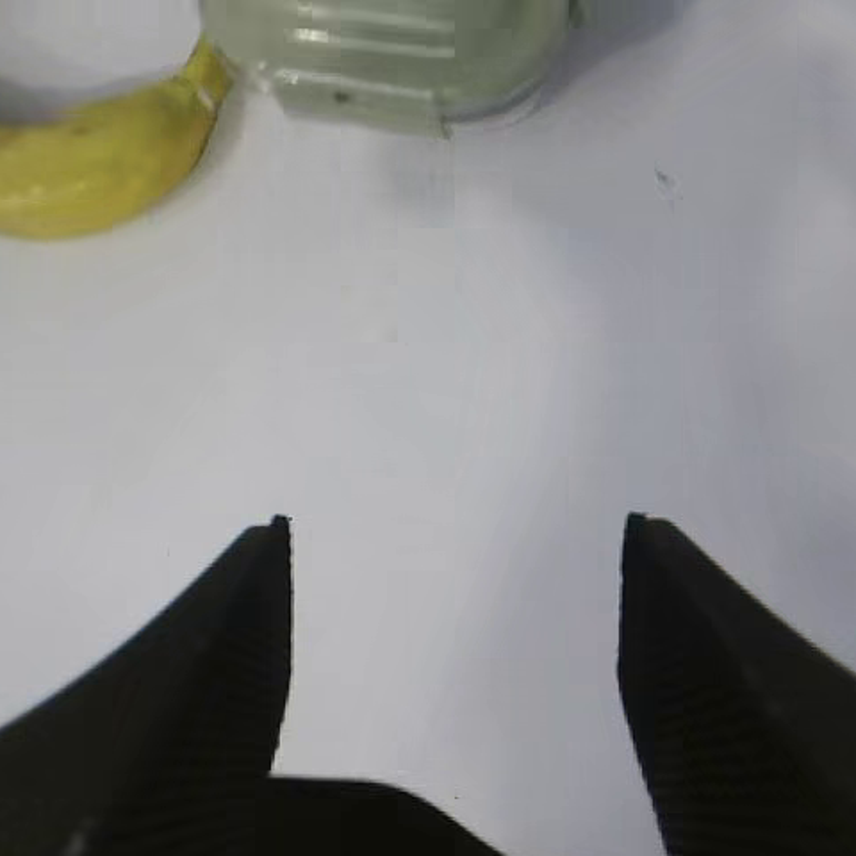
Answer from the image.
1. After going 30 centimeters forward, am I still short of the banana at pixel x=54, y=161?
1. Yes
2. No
2
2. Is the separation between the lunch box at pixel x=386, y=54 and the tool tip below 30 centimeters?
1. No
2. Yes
2
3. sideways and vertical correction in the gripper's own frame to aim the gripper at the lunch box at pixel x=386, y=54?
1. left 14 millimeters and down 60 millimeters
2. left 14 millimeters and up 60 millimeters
2
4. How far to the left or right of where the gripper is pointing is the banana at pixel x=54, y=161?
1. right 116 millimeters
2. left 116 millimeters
2
